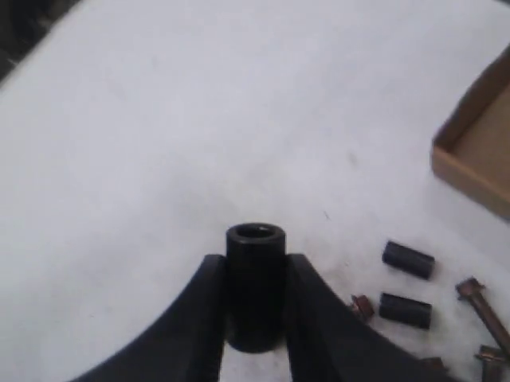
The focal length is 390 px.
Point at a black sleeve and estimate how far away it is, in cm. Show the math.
Position in the image: (255, 287)
Edges: (256, 223), (256, 352)
Apparent size = 352 - 223 = 129 px
Real size ~ 3.7 cm
Depth = focal length * real size / apparent size = 390 * 3.7 / 129 = 11.2 cm
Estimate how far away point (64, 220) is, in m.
0.476
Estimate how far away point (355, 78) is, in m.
0.399
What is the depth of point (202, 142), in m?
0.443
